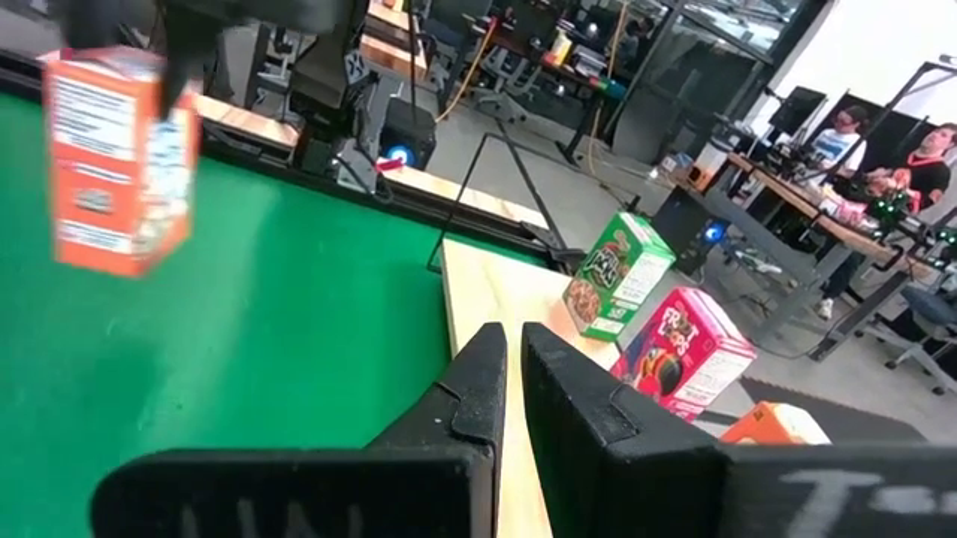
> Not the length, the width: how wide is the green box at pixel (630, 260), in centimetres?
Around 7.6 centimetres.
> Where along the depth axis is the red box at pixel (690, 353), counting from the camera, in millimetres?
Around 383 millimetres.
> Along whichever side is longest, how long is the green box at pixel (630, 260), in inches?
Around 5.1 inches.
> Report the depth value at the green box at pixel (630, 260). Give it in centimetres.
Around 47.9 centimetres.
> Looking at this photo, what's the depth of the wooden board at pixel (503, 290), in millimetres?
Around 536 millimetres.
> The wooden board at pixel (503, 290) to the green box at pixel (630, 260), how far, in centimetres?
Around 13.8 centimetres.
